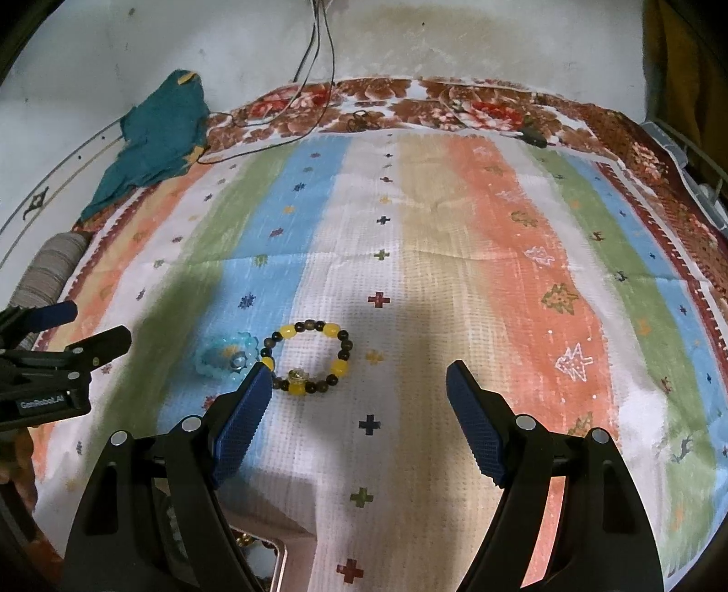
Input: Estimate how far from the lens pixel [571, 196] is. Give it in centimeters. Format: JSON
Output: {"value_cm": 36.7}
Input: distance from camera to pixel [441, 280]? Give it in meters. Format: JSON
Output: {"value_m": 0.272}
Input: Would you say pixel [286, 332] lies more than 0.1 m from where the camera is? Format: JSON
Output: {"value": true}
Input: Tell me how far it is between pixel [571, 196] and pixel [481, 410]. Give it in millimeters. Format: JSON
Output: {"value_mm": 478}
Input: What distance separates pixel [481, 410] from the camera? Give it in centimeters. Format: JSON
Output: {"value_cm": 8.1}
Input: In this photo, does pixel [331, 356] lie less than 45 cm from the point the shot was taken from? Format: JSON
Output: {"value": true}
